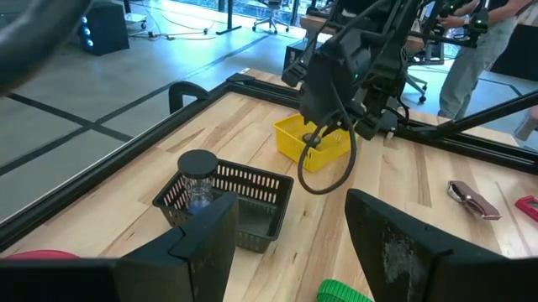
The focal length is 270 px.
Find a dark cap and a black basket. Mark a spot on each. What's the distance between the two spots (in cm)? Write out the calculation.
Dark cap: at (198, 160), depth ≈ 31.7 cm
Black basket: at (262, 187), depth ≈ 39.9 cm
Gap across the image ≈ 8.3 cm
Depth gap = 39.9 - 31.7 = 8.2 cm
Distance = √(gap across the image² + depth gap²) = √(8.3² + 8.2²) = 11.7 cm
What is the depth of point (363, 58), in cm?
32.2
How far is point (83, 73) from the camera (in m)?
2.719
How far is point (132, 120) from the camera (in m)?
2.124
